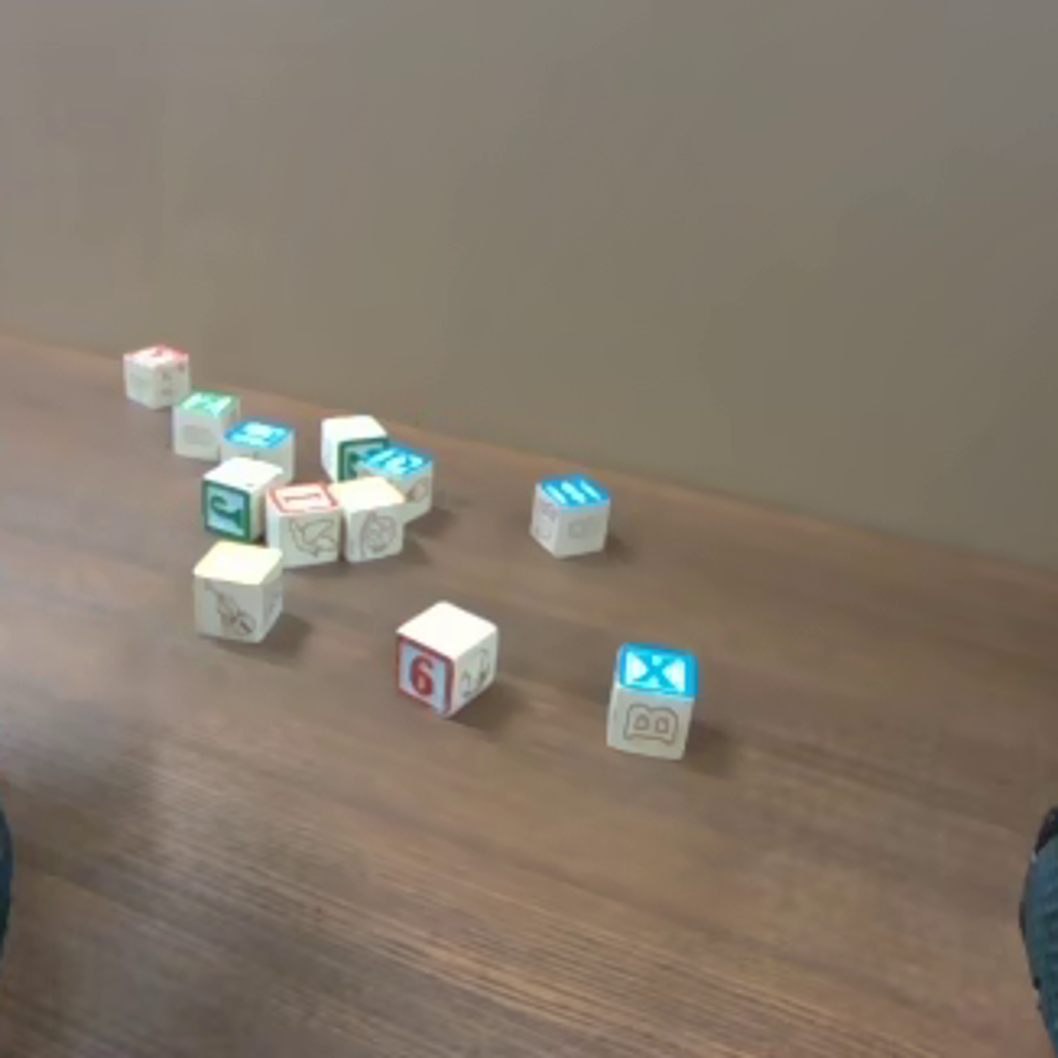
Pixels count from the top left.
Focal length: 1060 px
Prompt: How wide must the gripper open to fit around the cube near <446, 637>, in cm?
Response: approximately 3.7 centimetres

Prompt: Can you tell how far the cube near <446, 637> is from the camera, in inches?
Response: approximately 16.3 inches

